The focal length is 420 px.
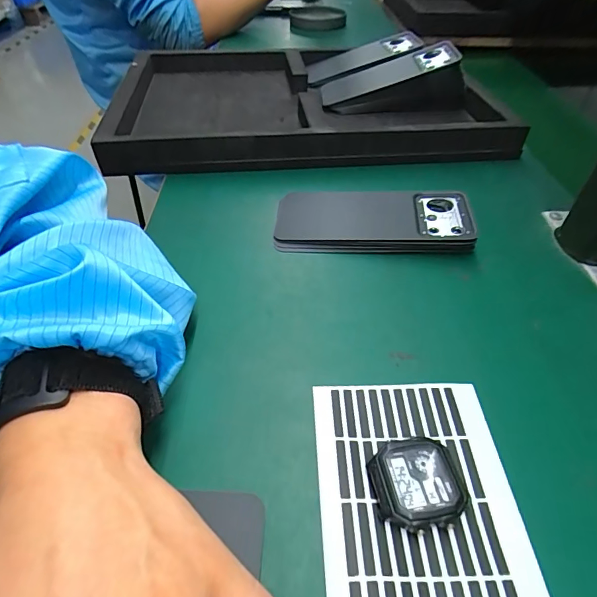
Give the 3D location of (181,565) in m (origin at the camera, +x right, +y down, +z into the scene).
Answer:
(-0.039, 0.090, 0.140)

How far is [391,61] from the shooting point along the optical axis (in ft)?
1.676

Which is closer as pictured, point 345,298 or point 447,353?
point 447,353

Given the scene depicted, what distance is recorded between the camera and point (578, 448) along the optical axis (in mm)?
220

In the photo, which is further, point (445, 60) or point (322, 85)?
point (322, 85)

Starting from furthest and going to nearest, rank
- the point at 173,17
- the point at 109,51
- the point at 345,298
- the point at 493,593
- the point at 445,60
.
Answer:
the point at 109,51 → the point at 173,17 → the point at 445,60 → the point at 345,298 → the point at 493,593

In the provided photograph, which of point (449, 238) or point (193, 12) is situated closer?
point (449, 238)

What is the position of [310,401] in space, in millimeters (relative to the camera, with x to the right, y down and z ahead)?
(7, 59, 239)

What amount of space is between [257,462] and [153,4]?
786mm

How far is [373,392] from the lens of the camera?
244mm

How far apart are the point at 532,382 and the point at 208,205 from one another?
0.293m

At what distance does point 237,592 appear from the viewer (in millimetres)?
141

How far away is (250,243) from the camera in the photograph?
1.141 feet

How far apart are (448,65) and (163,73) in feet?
1.281

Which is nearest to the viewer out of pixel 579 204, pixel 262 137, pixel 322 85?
pixel 579 204

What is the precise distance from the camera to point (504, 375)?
0.252 meters

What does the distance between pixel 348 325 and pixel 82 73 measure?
0.915 metres

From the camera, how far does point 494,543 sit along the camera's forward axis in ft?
0.620

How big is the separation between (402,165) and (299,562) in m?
0.369

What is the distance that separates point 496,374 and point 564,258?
0.449ft

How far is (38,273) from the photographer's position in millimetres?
205

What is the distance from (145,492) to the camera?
159mm

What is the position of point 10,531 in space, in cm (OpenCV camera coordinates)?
(-9.7, 7.9, 14.1)
